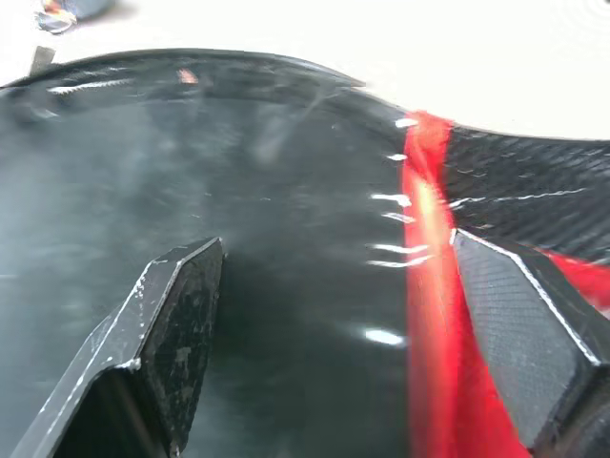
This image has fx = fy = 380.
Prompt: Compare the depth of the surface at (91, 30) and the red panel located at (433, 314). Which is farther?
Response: the surface at (91, 30)

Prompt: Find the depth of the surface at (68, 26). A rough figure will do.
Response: ~0.15 meters

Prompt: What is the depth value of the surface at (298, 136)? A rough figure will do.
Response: ~0.13 meters

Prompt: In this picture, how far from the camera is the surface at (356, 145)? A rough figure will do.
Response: ~0.13 meters

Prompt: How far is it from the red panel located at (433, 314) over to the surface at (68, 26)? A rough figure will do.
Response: ~0.18 meters

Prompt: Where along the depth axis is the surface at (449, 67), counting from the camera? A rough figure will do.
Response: ~0.16 meters

